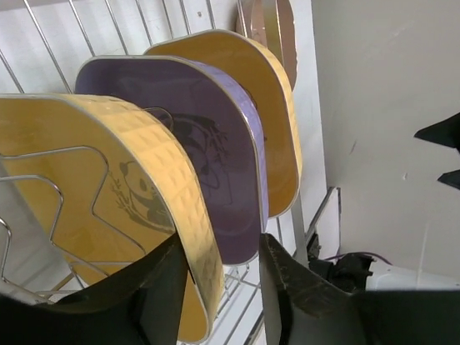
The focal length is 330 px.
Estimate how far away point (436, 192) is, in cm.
82.6
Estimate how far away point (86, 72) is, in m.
0.199
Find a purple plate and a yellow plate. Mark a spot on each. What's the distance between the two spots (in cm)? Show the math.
Purple plate: at (189, 82), depth ≈ 17.5 cm
Yellow plate: at (134, 141), depth ≈ 11.5 cm
Difference in the image plane ≈ 4.4 cm
Depth difference = 17.5 - 11.5 = 6.0 cm
Total distance = sqrt(difference in the image plane^2 + depth difference^2) = sqrt(4.4^2 + 6.0^2) = 7.4 cm
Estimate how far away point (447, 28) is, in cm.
64.0
